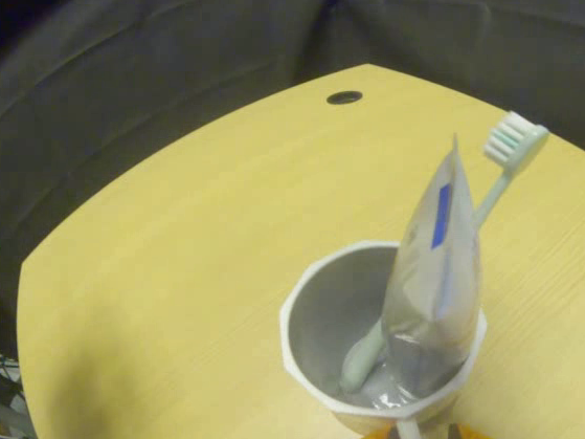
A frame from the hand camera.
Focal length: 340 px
From where this photo was taken, how far away is the surface at 397,52, in inches? It's 24.9 inches away.
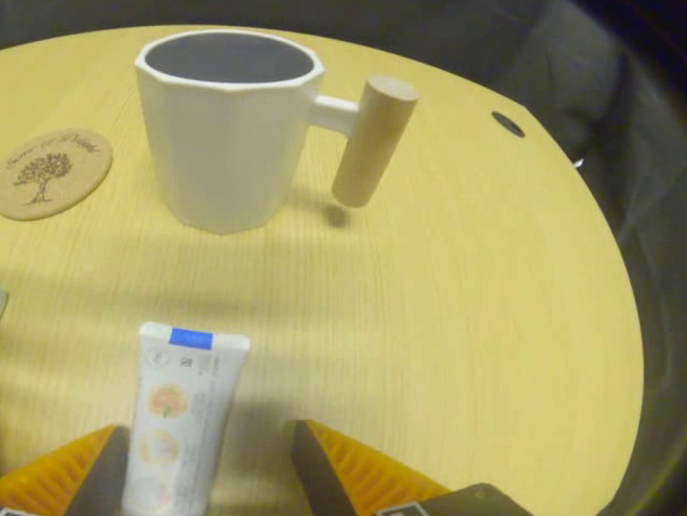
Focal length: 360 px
From where this photo was taken, how far away is the surface at 359,457, in inches? It's 4.4 inches away.
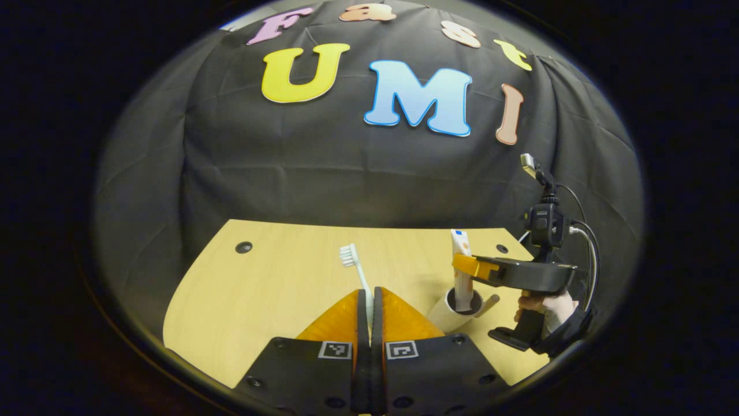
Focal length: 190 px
From where this photo was taken, how far away is the surface at 397,310, in inches? It's 4.1 inches away.
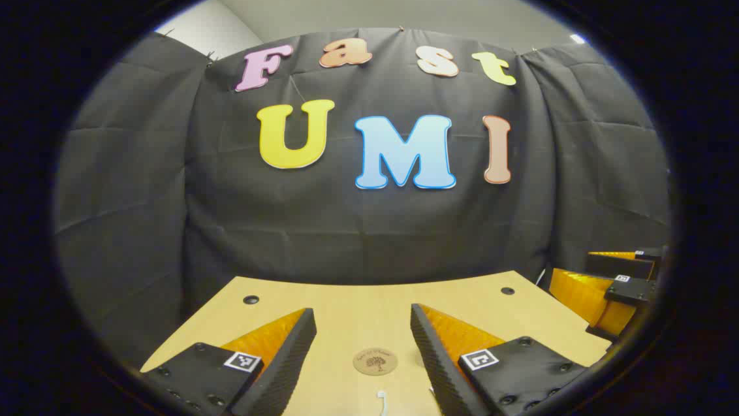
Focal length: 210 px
From where this photo was taken, how far away is the surface at 232,225, in inches? It's 33.8 inches away.
